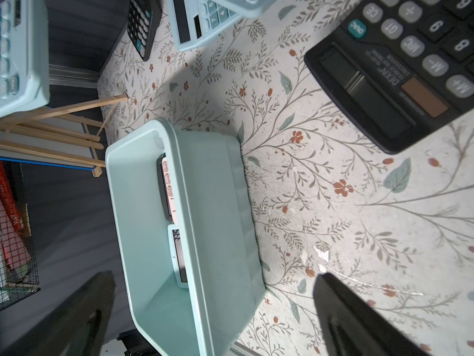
From the viewpoint of this photo, the large black calculator at (407, 58) is 17.6 cm away.
Measured left/right from the fingertips, the large black calculator at (407, 58) sits 15.7 cm right.
Seen from the hand camera, aiming at the large black calculator at (407, 58) calls for a shift up.
